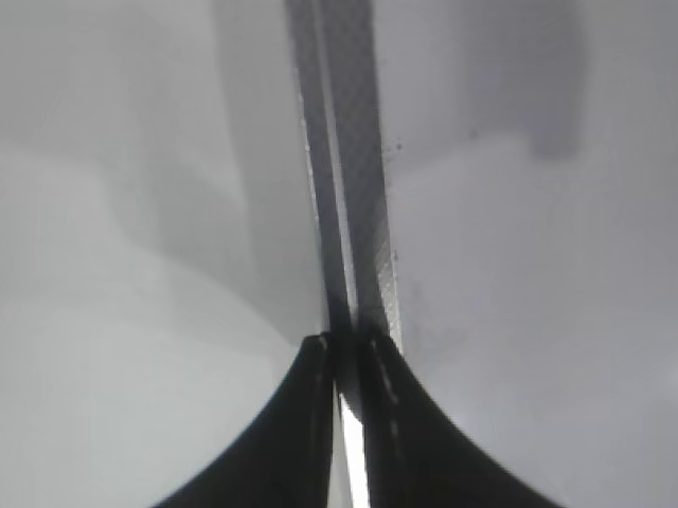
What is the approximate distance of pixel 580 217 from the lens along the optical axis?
0.393ft

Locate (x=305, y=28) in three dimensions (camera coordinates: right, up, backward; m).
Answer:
(-0.007, 0.042, -0.105)

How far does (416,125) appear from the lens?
0.110m

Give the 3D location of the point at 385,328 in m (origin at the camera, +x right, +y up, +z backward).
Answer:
(0.011, -0.021, -0.121)

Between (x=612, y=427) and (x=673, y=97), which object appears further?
(x=612, y=427)

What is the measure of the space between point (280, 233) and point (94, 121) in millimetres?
45

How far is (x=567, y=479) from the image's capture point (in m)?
0.141

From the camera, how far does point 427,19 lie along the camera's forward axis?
0.346ft

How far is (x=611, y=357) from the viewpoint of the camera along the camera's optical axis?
13.0 cm

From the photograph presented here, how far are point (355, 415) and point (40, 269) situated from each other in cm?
8.0

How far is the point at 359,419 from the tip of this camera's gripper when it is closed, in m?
0.009

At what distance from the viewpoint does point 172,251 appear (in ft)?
0.387

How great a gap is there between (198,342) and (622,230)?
0.102 metres

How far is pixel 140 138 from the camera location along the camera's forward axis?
0.364ft

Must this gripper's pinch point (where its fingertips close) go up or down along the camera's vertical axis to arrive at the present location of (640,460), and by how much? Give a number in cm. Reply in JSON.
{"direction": "down", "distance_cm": 2.5}

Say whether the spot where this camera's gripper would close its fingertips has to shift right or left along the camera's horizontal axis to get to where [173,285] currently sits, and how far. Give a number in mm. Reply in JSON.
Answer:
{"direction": "left", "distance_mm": 41}

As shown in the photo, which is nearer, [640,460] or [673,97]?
[673,97]

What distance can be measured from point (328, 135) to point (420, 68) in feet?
0.076

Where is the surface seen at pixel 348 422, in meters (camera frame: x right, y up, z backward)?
(0.002, -0.046, -0.129)

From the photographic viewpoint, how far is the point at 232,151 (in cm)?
11.3

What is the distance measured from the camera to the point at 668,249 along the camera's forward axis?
124mm

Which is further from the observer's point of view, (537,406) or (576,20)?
(537,406)

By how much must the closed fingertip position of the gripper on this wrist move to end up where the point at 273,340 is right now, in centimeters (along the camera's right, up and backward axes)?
(-1.8, 1.0, -0.6)

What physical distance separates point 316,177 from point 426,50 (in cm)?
3.4

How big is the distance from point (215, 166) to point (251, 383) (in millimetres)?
54
